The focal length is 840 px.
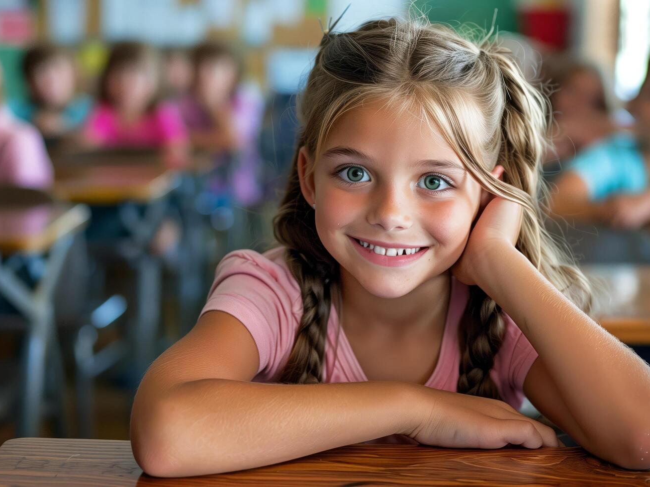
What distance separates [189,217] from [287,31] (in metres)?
4.37

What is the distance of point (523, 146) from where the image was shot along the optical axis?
1069 mm

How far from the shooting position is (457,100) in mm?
987

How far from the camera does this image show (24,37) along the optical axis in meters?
8.13

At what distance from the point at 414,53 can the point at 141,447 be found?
1.83 feet

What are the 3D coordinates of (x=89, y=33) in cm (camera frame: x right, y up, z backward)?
(-228, 203, -813)

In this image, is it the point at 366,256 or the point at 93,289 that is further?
the point at 93,289

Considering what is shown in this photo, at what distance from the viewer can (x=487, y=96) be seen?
1020mm

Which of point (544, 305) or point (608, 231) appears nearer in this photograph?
point (544, 305)

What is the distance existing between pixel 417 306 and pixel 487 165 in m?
0.20

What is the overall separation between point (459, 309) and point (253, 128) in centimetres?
534

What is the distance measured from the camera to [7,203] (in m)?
2.34

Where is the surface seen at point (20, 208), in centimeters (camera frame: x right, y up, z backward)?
(-83, 9, -228)

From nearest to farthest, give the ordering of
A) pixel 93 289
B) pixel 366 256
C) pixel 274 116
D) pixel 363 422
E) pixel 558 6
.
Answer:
1. pixel 363 422
2. pixel 366 256
3. pixel 93 289
4. pixel 274 116
5. pixel 558 6

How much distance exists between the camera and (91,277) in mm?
3447

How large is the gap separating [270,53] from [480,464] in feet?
25.3

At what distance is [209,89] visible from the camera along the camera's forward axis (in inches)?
234

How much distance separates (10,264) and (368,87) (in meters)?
1.62

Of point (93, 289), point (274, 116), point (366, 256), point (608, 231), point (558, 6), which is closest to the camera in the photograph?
point (366, 256)

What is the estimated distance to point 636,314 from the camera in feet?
4.38

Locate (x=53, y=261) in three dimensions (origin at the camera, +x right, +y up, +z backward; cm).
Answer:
(-68, -5, -209)

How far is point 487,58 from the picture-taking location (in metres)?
1.04

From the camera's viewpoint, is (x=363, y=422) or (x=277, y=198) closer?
(x=363, y=422)
